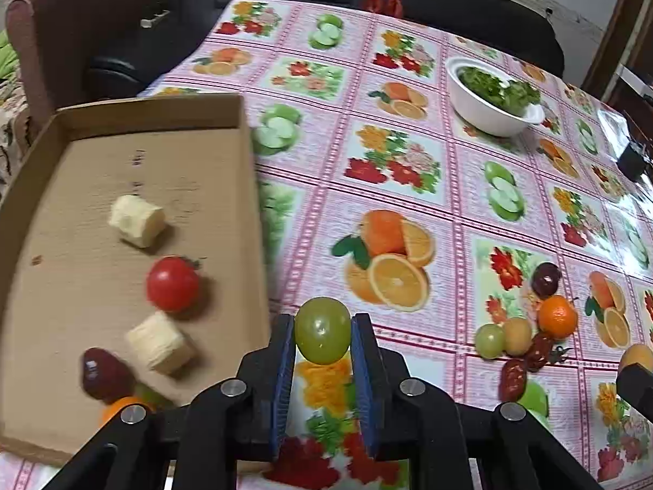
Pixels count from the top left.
- Give me the width of the orange fruit at (399,284), please. Report lengths in centimeters. Round it.
- 5 cm
- whats closer to the camera the orange fruit at (399,284) or the dark purple fruit at (108,379)
A. the orange fruit
B. the dark purple fruit
- B
- Between the green grape at (321,318) and the red tomato, what's closest to the camera?
A. the red tomato
B. the green grape
- B
